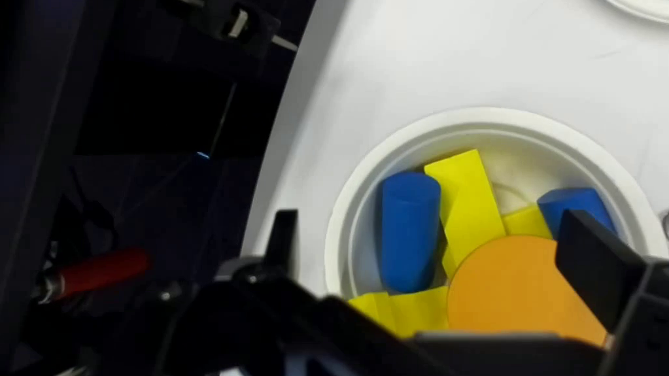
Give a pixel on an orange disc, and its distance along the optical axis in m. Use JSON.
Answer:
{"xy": [520, 282], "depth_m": 0.223}

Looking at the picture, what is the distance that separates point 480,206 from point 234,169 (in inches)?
38.34

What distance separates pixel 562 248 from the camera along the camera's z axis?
6.22 inches

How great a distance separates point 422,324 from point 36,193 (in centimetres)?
18.7

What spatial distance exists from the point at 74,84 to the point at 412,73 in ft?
0.595

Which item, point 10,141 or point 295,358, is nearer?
point 295,358

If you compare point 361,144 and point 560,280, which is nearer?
point 560,280

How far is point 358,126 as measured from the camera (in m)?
0.301

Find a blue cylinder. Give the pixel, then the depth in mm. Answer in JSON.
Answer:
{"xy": [409, 233], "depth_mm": 243}

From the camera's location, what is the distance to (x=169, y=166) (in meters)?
1.216

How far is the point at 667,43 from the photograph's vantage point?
0.807 feet

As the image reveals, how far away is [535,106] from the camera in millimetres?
268

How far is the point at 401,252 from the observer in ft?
0.818

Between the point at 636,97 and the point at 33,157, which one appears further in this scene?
the point at 636,97

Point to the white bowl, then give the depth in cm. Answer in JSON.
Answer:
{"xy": [483, 116], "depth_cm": 22.6}

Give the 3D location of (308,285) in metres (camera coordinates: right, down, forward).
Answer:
(-0.017, 0.064, 0.320)

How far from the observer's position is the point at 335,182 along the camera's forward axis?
1.012ft

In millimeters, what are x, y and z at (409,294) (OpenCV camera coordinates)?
(39, 56, 252)

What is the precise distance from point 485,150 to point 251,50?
133 millimetres

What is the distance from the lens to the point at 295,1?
1.104m

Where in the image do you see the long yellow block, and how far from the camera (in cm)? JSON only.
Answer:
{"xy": [473, 199], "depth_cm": 24.8}
